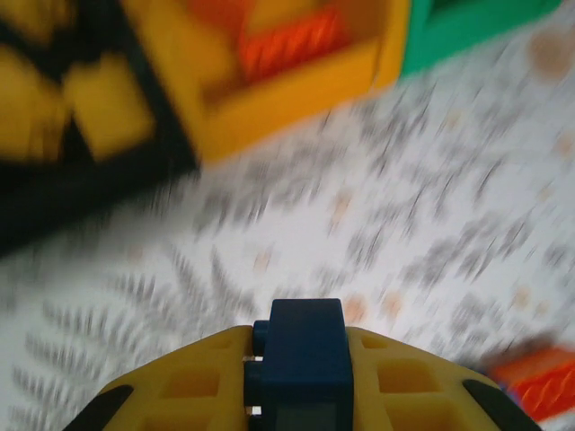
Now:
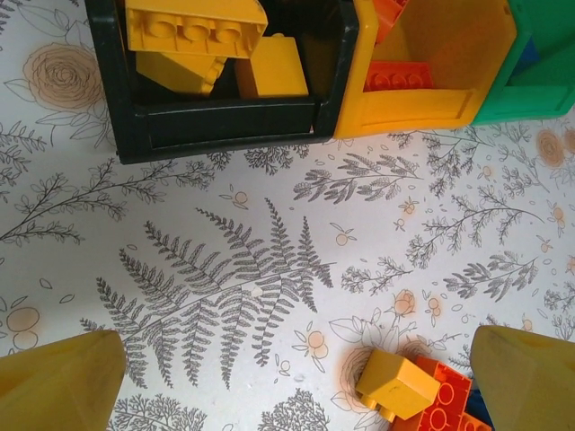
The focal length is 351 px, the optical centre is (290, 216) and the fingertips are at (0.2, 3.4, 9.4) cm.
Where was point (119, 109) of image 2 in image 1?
out of view
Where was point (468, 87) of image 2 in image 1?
[379, 31]
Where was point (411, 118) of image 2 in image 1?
[311, 100]
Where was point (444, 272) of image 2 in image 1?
[400, 262]
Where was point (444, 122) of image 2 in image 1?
[360, 86]
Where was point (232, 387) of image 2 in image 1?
out of view
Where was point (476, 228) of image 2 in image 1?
[440, 197]
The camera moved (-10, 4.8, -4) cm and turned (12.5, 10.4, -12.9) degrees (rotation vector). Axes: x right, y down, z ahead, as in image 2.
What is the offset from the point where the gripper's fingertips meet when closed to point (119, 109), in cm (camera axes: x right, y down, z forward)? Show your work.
Same point in image 1: out of view, so can't triangulate
Estimated depth ≈ 15.1 cm
Right of the camera ≈ -7.5 cm
Down from the camera ≈ -4.7 cm
Offset = (right, down, depth) - fingertips = (-7.5, -4.7, 15.1) - (0.2, 3.4, 9.4) = (-7.7, -8.1, 5.7) cm
Would the fingertips close on that exact spot? no
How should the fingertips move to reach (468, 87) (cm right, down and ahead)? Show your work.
Same point in image 1: (379, 31)
Lens distortion: small
Corrected for the turn = (379, 31) rotated by (-12.5, -10.4, 12.9) degrees = (336, 139)
Parallax in x = 336 - 468 = -132 px
Pixels from centre = 336 - 290 = 46 px
Depth = (focal length · move right - pixels from centre · move ahead) / parallax = (351 · (-10) - 46 · (-4)) / (-132) = (-3510 - (-184)) / (-132) = -3326 / (-132) = 25.2 cm
Right of the camera = (x - centre x) · depth / focal length = (468 - 290) · 25.2 / 351 = 12.8 cm
Down from the camera = (y - centre y) · depth / focal length = (87 - 216) · 25.2 / 351 = -9.3 cm
Offset = (right, down, depth) - fingertips = (12.8, -9.3, 25.2) - (0.2, 3.4, 9.4) = (12.6, -12.7, 15.8) cm
Would the fingertips close on that exact spot? no
